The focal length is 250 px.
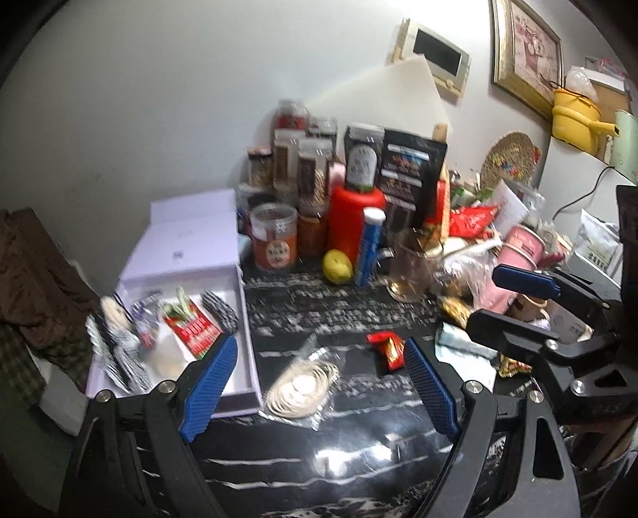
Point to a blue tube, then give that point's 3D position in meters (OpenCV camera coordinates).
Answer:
(368,247), at (0.082, -0.036, 0.392)

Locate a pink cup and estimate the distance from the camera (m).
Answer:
[515,253], 0.325 m

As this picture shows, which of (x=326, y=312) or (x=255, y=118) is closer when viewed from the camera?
(x=326, y=312)

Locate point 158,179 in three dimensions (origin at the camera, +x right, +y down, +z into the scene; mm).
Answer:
(-415, -234, 507)

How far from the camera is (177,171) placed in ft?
1.67

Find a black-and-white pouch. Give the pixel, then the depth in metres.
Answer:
(219,311), 0.335 metres

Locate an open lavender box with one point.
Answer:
(235, 392)

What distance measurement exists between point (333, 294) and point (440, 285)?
196mm

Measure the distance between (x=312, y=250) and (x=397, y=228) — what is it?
179mm

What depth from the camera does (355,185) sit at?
1.317 feet

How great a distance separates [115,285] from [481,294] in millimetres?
1056

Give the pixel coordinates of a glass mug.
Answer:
(410, 267)

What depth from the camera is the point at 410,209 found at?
1.457 feet

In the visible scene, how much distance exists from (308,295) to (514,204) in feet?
1.58

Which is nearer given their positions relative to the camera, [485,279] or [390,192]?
[485,279]

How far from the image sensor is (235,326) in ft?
1.08

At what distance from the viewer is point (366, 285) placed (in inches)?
17.49

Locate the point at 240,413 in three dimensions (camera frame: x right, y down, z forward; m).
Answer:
(-0.093, 0.171, 0.244)

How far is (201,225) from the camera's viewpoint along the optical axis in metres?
0.48

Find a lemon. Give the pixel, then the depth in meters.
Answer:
(337,267), 0.423 meters

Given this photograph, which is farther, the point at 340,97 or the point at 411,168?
the point at 340,97

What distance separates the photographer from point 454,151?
604mm
